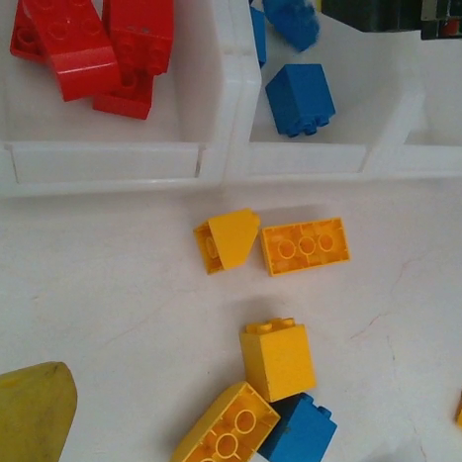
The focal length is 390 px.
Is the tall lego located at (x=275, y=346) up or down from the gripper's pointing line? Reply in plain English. For pointing at the tall lego located at (x=275, y=346), the required vertical shift in the gripper frame is down.
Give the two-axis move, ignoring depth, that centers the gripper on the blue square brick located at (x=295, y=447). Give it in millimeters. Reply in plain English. Along its own axes, the gripper should go toward the blue square brick located at (x=295, y=447) by 17 mm right and 133 mm down.
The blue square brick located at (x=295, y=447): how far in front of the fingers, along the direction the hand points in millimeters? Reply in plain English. The blue square brick located at (x=295, y=447) lies ahead of the gripper tips, along the gripper axis, by 78 mm.
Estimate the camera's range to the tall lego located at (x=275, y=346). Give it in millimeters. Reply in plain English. Along the camera's viewing axis, the tall lego located at (x=275, y=346) is 228 mm out.
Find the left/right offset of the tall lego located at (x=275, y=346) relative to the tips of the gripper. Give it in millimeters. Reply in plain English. The lateral shift required before the jaws line up with the tall lego located at (x=275, y=346) is 6 mm right.
